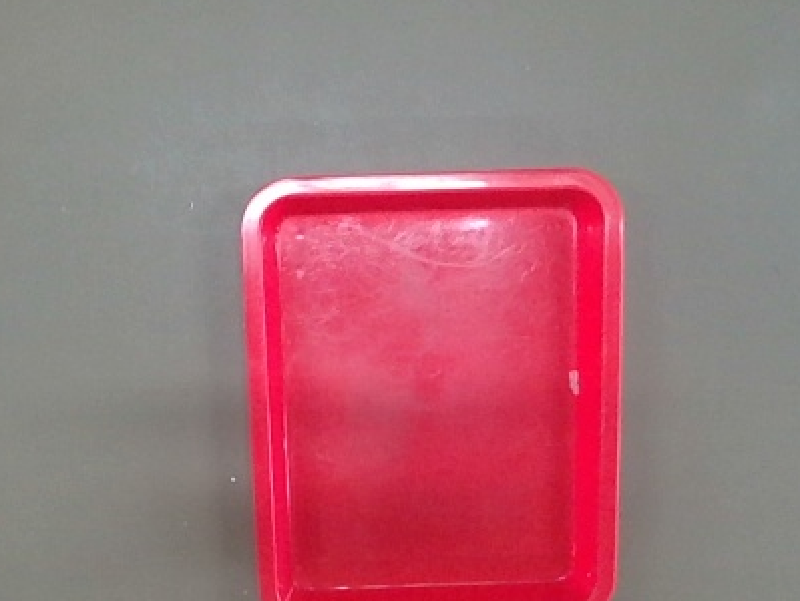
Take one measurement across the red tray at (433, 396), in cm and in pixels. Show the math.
Physical size ≈ 26.7 cm
Edges: (249, 409), (619, 395)
Size in the image = √((619 - 249)² + (409 - 395)²) = 370 px
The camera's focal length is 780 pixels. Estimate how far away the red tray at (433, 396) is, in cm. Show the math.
Distance from the camera = focal length × physical size / size in the image = 780 × 26.7 / 370 = 56.3 cm
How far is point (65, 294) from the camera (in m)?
0.574
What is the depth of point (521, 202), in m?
0.558
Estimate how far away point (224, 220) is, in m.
0.567
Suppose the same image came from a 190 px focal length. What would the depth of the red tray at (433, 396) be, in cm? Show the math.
Distance from the camera = focal length × physical size / size in the image = 190 × 26.7 / 370 = 13.7 cm
